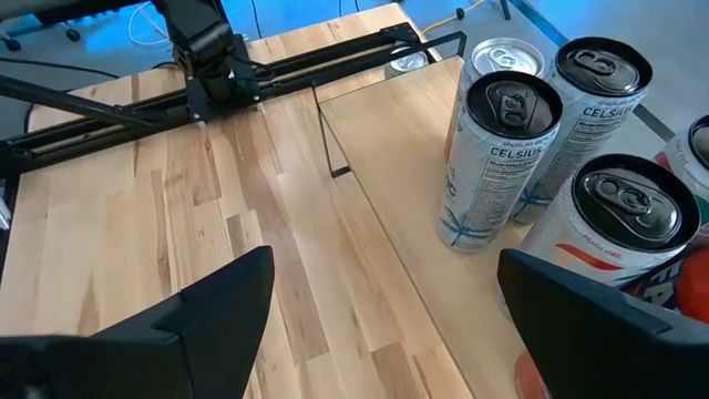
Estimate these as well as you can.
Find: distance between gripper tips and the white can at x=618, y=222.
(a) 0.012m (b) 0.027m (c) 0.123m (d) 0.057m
c
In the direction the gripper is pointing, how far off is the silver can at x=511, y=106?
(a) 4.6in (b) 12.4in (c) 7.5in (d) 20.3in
a
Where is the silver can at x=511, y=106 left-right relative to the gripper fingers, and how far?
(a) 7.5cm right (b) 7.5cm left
a
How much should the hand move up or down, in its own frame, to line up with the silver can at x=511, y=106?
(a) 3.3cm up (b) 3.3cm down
a
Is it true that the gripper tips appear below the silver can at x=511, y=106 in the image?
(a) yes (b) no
a
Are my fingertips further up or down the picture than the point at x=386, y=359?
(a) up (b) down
a
